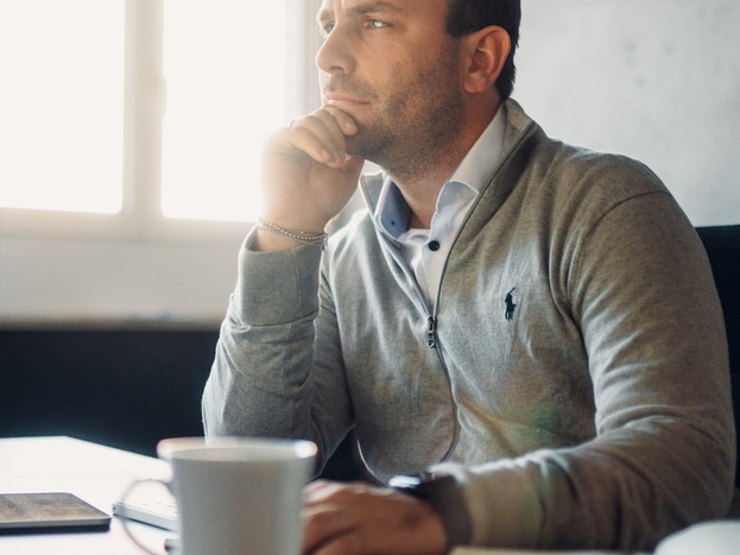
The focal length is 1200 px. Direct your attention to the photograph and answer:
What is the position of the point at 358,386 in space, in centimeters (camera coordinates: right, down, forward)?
(-2, 15, 162)

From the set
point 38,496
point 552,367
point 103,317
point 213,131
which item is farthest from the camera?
point 213,131

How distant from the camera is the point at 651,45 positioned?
2.80 meters

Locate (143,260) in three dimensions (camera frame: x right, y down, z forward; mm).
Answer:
(-621, -45, 3238)

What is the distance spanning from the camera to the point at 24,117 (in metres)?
3.12

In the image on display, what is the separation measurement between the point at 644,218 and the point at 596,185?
81 mm

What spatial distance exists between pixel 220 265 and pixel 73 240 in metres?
0.47

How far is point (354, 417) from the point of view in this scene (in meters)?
1.64

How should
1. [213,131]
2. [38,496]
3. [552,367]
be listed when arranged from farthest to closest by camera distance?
[213,131] > [552,367] > [38,496]

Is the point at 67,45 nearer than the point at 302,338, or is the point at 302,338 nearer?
the point at 302,338

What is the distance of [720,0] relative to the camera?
266cm

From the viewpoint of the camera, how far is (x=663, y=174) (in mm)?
2759

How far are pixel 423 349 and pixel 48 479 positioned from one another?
0.50 metres

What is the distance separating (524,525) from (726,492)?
10.6 inches

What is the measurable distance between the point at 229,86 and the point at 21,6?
689 millimetres

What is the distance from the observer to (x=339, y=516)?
806mm

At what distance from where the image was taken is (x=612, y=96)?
114 inches

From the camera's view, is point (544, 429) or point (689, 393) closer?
point (689, 393)

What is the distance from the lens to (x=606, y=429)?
114 centimetres

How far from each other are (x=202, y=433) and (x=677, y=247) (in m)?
1.82

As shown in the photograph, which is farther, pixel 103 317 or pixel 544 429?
pixel 103 317

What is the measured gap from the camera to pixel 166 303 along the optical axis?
3271mm

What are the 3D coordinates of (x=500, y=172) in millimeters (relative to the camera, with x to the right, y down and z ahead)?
(159, -129, 1491)
